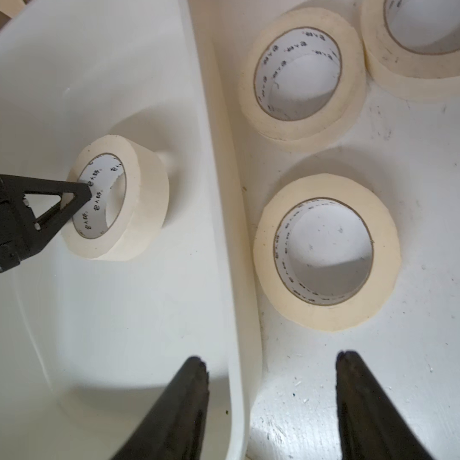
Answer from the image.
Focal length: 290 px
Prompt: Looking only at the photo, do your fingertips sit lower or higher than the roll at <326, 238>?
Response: lower

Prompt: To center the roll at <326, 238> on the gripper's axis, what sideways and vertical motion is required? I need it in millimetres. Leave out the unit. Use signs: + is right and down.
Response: (56, 50)

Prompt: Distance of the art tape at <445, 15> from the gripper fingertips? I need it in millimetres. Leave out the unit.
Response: 298

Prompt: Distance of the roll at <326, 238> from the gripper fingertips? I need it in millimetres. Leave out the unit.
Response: 179

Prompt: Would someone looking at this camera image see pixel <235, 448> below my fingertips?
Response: yes

